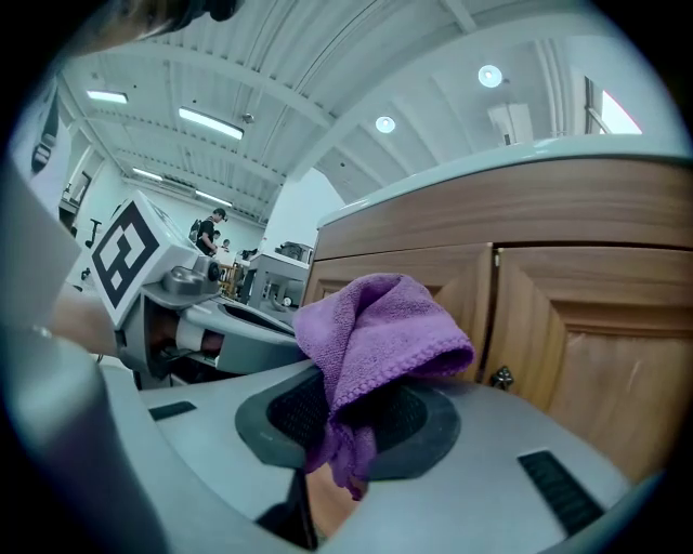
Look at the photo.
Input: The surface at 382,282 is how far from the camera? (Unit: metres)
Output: approx. 0.110 metres
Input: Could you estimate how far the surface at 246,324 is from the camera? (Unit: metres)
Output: approx. 0.108 metres
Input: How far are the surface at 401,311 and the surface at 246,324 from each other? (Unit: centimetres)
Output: approx. 10.9 centimetres
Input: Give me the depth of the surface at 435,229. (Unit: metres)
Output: approx. 0.134 metres
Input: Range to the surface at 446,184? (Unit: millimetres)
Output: approx. 132 millimetres
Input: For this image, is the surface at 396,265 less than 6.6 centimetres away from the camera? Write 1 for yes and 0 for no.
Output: 0
